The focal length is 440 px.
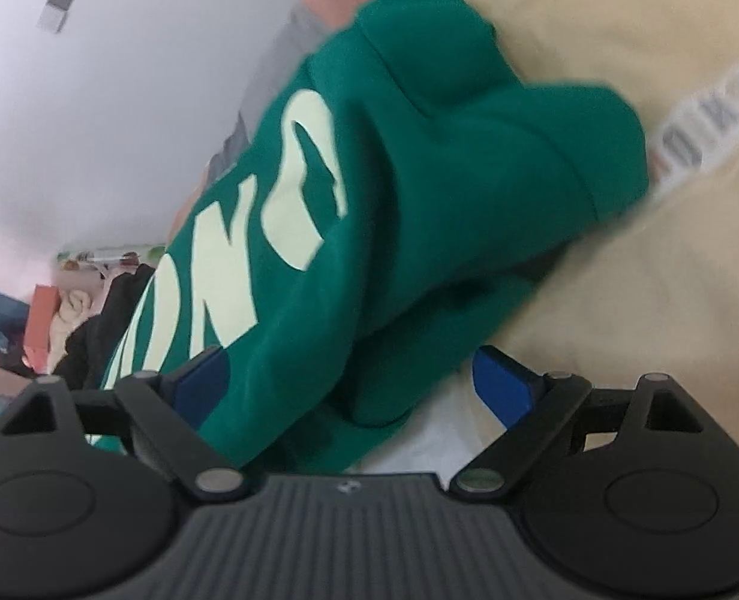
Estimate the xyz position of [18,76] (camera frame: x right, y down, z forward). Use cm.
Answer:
(-124.8, -75.4, 106.1)

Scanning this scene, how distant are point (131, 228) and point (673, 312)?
77.36 inches

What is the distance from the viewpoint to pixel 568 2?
0.171 m

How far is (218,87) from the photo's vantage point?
137.0 centimetres

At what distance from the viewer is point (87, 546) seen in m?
0.041

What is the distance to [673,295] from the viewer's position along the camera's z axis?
138 millimetres

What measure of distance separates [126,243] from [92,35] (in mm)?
934

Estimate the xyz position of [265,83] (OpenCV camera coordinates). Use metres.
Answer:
(-0.115, -0.238, 0.440)

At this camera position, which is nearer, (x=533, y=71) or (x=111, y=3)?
(x=533, y=71)

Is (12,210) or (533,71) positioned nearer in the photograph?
(533,71)

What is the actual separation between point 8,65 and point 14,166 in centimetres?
43.7

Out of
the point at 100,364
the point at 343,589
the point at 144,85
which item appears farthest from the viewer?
the point at 144,85

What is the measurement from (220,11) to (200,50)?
15.3 cm

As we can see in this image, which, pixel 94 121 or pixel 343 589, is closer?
pixel 343 589

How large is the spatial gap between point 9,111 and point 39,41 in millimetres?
315

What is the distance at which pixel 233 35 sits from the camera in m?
1.244

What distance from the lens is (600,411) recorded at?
8.3cm

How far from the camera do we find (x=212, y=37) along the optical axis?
48.24 inches

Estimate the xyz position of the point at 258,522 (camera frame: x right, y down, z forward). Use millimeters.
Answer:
(-14, 30, 52)

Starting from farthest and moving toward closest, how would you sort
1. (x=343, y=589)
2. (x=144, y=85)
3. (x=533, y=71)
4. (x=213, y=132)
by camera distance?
(x=213, y=132), (x=144, y=85), (x=533, y=71), (x=343, y=589)

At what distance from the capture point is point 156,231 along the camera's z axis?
176.0cm

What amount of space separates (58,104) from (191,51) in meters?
0.548

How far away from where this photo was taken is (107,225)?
65.34 inches
